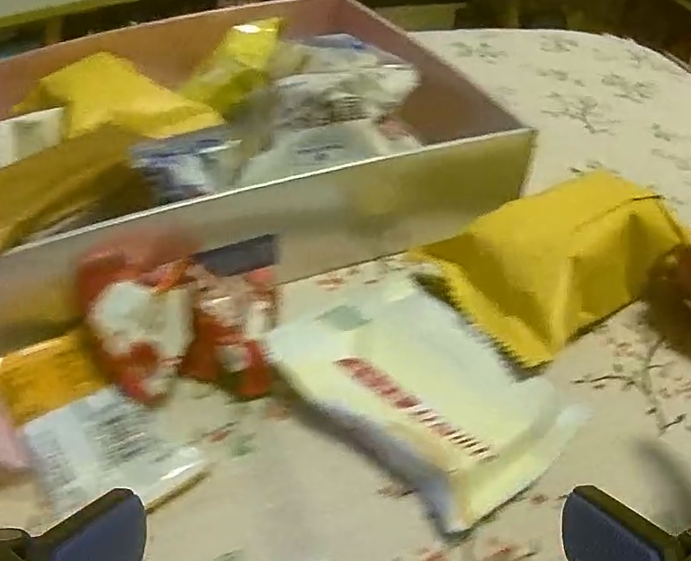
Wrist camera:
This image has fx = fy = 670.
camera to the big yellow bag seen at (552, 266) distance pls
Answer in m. 0.206 m
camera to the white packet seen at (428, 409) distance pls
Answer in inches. 7.5 in
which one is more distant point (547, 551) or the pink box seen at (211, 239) The pink box seen at (211, 239)
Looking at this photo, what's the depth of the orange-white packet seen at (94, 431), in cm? 18.6 cm
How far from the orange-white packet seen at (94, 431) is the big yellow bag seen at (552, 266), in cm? 14.9 cm
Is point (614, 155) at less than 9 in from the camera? Nope
